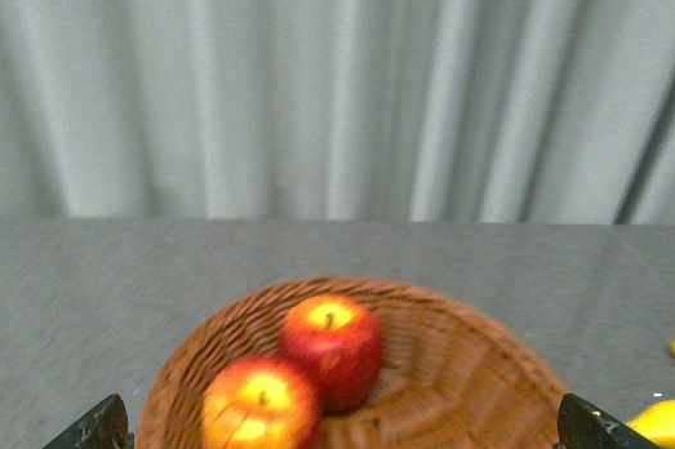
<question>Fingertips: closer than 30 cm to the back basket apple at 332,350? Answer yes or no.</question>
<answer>Yes</answer>
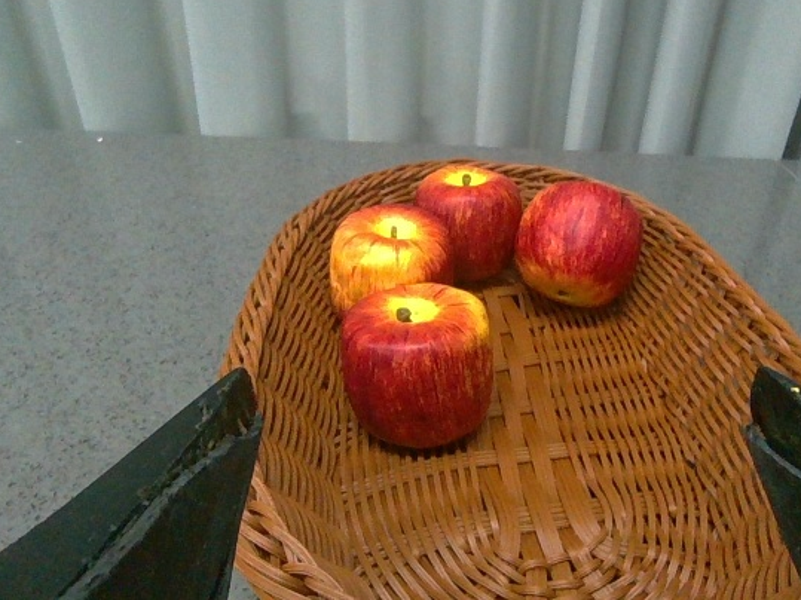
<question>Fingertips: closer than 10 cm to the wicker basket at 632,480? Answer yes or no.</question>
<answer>No</answer>
